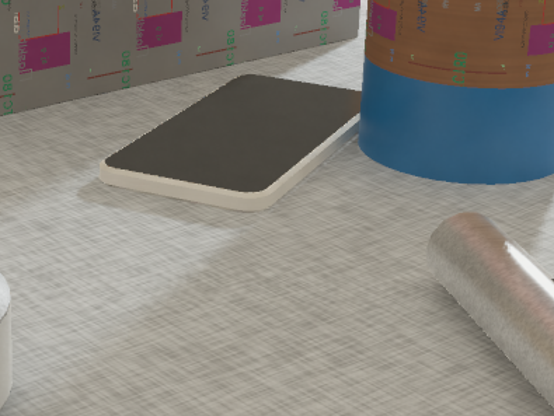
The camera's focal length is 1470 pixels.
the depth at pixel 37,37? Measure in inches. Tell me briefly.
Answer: 25.3 in or so.
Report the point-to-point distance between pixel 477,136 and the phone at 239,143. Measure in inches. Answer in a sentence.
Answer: That's roughly 3.8 in.
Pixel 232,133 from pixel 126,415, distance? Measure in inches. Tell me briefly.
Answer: approx 8.8 in
